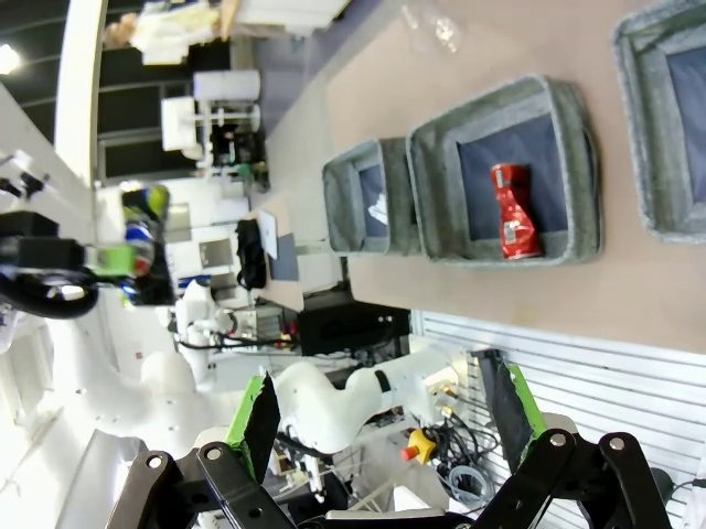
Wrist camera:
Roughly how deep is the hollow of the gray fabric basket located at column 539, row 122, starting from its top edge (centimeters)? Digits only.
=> 7.3
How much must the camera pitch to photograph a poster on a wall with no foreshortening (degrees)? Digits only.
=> 25
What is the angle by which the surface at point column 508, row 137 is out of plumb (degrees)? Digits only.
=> 88
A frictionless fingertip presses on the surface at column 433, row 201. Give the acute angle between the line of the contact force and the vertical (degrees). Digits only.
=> 88
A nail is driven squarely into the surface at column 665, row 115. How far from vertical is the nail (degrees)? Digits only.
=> 17
